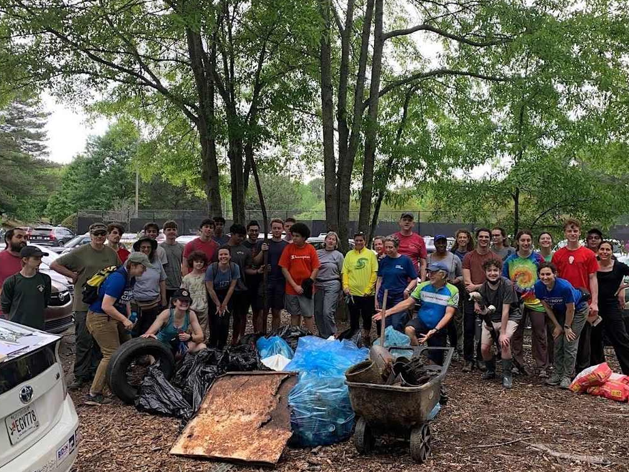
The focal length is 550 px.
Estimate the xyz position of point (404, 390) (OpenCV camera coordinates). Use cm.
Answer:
(69, 118, 414)

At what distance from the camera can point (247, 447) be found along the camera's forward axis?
4463 millimetres

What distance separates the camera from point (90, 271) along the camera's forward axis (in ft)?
21.0

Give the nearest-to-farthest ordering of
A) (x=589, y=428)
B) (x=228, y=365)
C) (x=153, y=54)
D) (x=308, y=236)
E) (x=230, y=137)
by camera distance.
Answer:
(x=589, y=428)
(x=228, y=365)
(x=308, y=236)
(x=230, y=137)
(x=153, y=54)

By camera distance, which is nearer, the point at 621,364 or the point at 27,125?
the point at 621,364

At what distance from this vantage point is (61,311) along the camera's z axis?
27.3 feet

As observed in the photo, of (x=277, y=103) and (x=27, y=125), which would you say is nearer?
(x=277, y=103)

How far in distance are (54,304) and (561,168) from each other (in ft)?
26.3

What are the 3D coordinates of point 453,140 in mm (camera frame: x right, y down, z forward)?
(2634, -1812, 10237)

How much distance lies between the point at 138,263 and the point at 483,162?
5838 millimetres

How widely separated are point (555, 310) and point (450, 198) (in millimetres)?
3369

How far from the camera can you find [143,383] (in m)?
5.68

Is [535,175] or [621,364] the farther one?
[535,175]

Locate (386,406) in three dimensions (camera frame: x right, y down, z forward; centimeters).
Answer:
(57, 134, 427)

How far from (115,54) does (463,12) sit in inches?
250

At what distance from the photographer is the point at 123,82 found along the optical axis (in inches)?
422

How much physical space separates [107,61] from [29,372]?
7916mm

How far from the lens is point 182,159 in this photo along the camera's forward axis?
1423cm

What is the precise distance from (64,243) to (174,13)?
28.5m

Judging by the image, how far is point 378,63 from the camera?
1001 cm

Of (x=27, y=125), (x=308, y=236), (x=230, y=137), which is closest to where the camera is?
(x=308, y=236)

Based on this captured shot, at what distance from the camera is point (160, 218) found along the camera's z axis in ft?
135

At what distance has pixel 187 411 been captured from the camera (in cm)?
540
